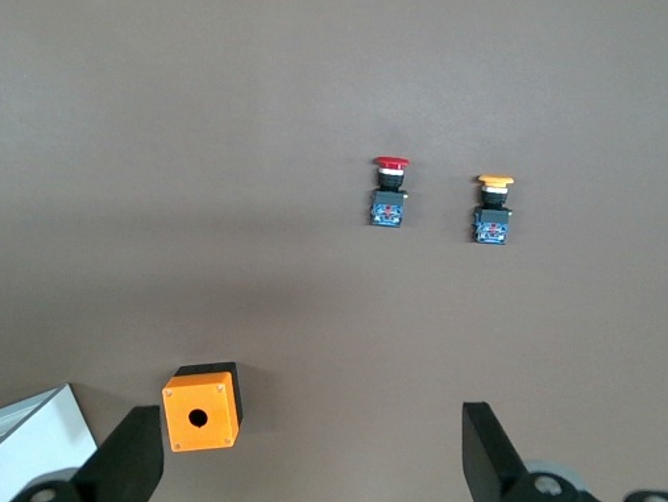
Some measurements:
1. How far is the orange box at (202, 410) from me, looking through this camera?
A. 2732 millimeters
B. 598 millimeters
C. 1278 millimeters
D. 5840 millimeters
B
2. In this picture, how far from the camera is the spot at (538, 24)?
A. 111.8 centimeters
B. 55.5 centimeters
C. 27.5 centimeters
B
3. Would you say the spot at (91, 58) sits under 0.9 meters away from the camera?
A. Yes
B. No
A
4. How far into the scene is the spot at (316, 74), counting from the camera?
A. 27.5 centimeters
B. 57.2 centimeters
B
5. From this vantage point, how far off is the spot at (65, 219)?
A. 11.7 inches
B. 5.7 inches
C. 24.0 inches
C
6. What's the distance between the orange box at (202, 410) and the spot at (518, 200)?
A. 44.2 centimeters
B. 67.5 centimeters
A
